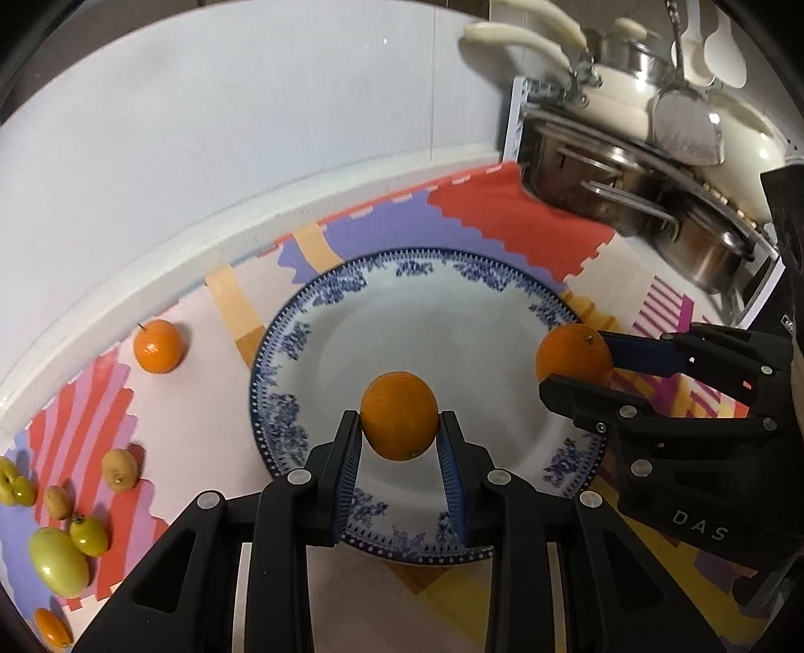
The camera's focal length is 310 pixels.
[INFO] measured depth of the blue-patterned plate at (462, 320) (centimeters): 21
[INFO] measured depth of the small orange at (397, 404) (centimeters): 11
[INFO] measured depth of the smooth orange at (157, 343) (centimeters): 16
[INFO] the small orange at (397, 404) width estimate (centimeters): 3
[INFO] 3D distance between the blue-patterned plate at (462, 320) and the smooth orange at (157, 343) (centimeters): 21
